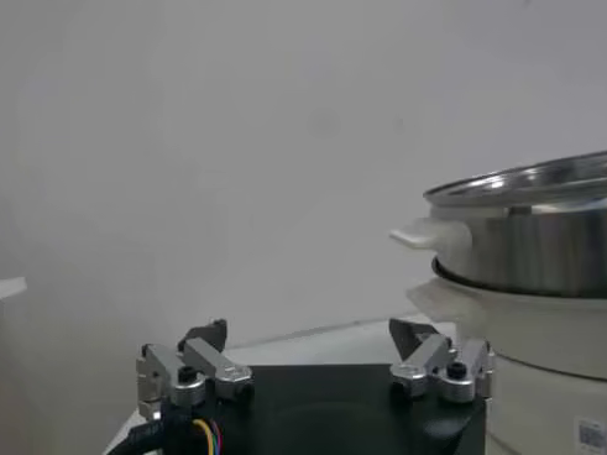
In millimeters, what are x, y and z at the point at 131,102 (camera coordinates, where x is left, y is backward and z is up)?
(284, -659, 207)

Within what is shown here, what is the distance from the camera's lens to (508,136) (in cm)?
67.0

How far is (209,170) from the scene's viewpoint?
2.213ft

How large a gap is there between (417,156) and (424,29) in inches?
7.82

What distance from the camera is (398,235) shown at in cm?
35.2

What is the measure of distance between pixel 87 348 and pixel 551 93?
0.903m

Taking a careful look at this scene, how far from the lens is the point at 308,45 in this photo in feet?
2.134

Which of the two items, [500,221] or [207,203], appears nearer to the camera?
[500,221]

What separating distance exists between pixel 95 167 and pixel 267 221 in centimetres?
30.6

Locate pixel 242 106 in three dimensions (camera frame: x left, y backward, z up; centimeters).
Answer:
(10.0, -66.2, 19.6)

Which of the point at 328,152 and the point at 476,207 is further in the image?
the point at 328,152

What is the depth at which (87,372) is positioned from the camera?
2.369ft

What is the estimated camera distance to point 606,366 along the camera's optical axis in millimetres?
262

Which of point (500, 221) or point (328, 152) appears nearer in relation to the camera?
point (500, 221)

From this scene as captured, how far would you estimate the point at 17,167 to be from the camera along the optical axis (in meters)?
0.673

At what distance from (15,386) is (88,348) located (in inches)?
6.52

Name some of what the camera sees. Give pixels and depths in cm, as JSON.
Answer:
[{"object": "steamer", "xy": [581, 249], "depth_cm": 25.1}]

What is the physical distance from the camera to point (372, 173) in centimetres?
67.7
